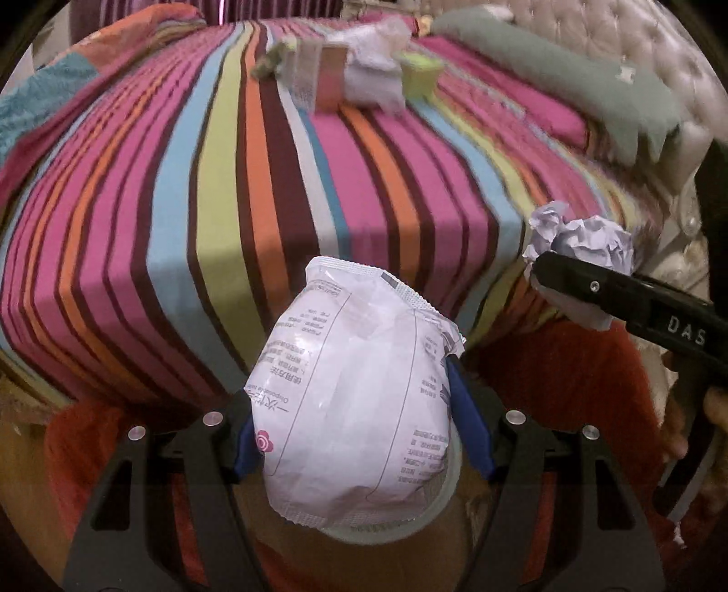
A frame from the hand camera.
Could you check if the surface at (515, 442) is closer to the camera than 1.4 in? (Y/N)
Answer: N
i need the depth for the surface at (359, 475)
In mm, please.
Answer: The depth of the surface at (359, 475) is 72 mm.
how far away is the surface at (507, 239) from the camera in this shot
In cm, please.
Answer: The camera sees the surface at (507, 239) at a depth of 22.4 cm.
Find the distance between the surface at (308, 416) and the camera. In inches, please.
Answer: Along the camera's viewing axis, the surface at (308, 416) is 3.0 in out.
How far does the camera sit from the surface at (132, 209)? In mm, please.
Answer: The depth of the surface at (132, 209) is 149 mm.
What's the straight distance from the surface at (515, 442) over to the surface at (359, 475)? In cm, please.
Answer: A string stretched from the surface at (515, 442) to the surface at (359, 475) would measure 4.7 cm.
